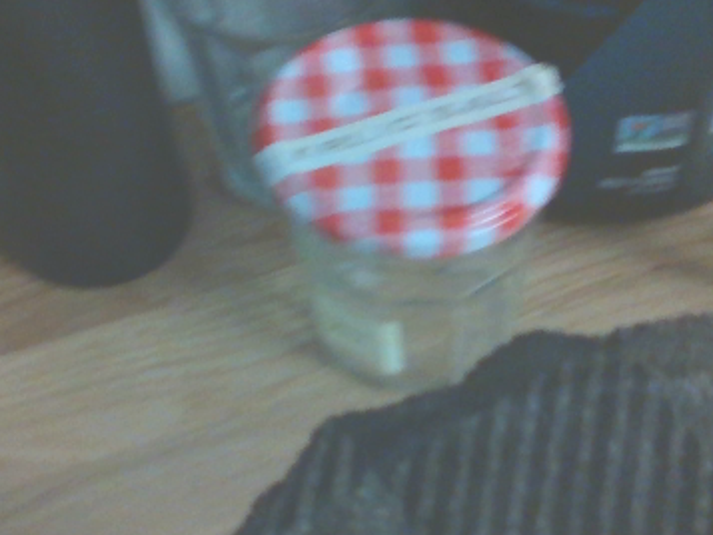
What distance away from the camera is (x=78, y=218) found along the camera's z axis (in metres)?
0.368

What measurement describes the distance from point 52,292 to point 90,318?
0.056 feet

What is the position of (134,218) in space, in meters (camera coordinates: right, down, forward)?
(-0.070, -0.015, 0.378)

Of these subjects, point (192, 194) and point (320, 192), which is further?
point (192, 194)

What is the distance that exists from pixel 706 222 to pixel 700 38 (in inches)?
3.25

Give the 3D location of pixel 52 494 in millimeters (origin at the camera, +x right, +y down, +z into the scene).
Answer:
(-89, 67, 349)

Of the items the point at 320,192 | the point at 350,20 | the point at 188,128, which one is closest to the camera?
the point at 320,192

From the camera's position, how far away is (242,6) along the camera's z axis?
0.342 meters

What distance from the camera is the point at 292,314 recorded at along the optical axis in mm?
386

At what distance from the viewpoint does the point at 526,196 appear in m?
0.290

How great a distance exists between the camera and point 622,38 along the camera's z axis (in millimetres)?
341

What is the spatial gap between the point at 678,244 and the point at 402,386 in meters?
0.106

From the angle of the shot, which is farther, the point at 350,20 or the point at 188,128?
the point at 188,128

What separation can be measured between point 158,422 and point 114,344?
32 millimetres

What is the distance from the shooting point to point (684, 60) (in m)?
0.347

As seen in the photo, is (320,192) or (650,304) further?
(650,304)

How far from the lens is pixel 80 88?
1.093 feet

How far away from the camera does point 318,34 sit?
1.149 feet

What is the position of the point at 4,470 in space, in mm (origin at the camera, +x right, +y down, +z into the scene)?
(-104, 60, 354)

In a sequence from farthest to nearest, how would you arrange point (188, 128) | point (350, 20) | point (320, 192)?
point (188, 128) > point (350, 20) > point (320, 192)

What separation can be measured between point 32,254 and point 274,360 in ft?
0.280

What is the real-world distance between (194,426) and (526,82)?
0.464ft

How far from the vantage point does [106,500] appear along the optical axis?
34.8 cm
